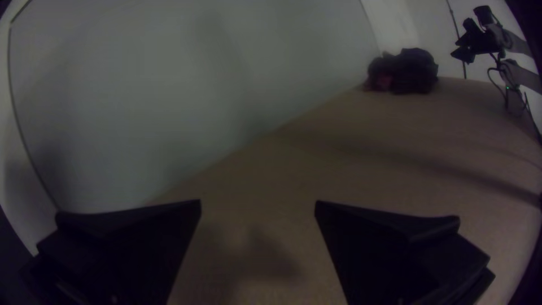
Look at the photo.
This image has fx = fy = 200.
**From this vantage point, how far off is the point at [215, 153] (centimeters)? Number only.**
70.1

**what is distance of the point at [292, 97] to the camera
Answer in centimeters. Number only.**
76.9

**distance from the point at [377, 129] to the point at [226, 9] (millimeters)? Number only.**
641

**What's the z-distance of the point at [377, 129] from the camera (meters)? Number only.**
0.330

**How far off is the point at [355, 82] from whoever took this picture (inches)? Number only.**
35.4

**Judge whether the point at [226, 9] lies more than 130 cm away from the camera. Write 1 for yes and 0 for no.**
0

